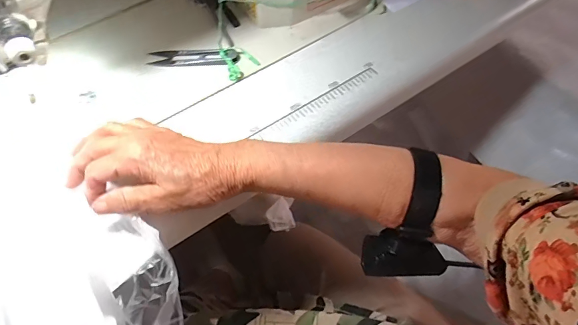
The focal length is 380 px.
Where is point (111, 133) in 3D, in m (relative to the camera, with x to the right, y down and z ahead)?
(-0.153, -0.025, 0.325)

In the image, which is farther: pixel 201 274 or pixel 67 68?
pixel 201 274

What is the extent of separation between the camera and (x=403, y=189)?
0.299m

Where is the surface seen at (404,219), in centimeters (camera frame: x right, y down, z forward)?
(9.1, 4.5, 30.9)

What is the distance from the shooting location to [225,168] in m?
0.304

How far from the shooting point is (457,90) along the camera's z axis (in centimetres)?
67.0

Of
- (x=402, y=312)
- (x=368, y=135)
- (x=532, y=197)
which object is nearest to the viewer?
(x=532, y=197)

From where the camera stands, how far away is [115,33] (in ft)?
1.417

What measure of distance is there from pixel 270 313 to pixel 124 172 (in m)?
0.268

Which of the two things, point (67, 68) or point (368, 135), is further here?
point (368, 135)

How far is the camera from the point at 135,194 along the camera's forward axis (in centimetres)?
29.7

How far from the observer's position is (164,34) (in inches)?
17.14

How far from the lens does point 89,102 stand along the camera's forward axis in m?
0.392

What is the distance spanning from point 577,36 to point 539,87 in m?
0.149

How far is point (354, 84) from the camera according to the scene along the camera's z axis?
1.327 ft

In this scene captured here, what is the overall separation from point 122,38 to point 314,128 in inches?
9.72

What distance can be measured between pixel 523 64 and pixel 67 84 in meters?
0.619

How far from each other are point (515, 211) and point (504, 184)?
0.028m

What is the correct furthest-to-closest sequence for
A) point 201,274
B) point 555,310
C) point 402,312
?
point 201,274 > point 402,312 > point 555,310

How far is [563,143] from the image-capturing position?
1.802 feet

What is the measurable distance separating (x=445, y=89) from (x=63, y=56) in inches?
23.38

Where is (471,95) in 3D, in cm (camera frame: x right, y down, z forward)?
(30.9, -11.4, 65.4)

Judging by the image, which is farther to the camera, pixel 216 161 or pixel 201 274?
pixel 201 274
